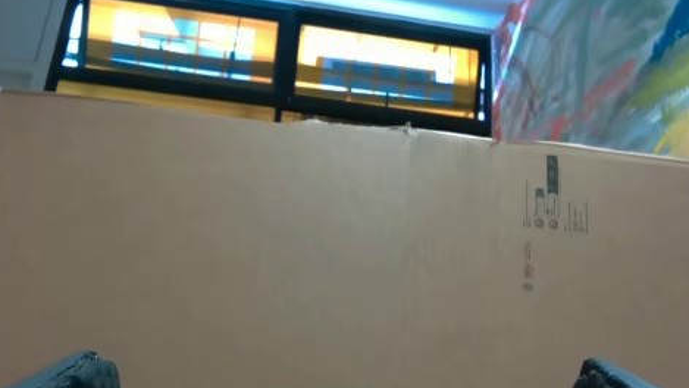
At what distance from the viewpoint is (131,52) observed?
2.836 meters

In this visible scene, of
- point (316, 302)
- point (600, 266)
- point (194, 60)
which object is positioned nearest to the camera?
point (316, 302)

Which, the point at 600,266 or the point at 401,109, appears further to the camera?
the point at 401,109

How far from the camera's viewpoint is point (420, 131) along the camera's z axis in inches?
30.27

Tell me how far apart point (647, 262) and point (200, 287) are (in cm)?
68.7

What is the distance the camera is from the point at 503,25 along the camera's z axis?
292.7 centimetres

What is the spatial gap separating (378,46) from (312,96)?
0.544 m

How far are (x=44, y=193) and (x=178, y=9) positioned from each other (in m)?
2.558

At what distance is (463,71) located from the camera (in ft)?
10.064

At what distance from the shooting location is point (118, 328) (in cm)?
66.6

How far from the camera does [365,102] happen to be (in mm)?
2956

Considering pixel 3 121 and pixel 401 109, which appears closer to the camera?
pixel 3 121

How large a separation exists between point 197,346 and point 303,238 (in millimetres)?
214

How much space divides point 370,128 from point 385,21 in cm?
252.1

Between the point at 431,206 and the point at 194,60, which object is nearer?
the point at 431,206

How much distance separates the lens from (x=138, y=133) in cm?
74.0

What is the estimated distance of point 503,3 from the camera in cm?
282.8

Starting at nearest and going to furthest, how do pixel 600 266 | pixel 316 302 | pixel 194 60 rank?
1. pixel 316 302
2. pixel 600 266
3. pixel 194 60

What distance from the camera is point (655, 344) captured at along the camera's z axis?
0.715m

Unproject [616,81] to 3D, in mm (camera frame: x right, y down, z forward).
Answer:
(986, -407, 1743)

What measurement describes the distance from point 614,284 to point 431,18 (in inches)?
102.76

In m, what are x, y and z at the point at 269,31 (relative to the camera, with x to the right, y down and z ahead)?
(-0.461, -0.995, 2.960)

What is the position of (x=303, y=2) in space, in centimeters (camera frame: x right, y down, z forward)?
(-25.6, -118.4, 298.5)
